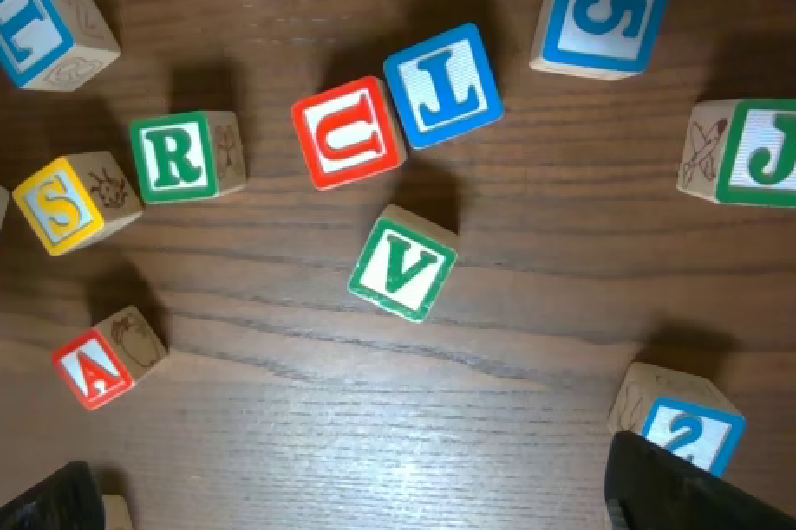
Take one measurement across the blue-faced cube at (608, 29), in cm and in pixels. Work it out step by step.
Actual size ≈ 3.3 cm
Edge pixels: (538, 29), (659, 29)
Size in pixels = 659 − 538 = 121 px
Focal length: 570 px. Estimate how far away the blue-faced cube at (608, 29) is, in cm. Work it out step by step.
Depth = focal length × actual size ÷ size in pixels = 570 × 3.3 ÷ 121 = 15.5 cm
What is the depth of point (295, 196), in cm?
22.5
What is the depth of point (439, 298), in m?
0.225
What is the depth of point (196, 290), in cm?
24.6
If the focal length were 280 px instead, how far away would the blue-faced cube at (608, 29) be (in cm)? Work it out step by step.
Depth = focal length × actual size ÷ size in pixels = 280 × 3.3 ÷ 121 = 7.6 cm
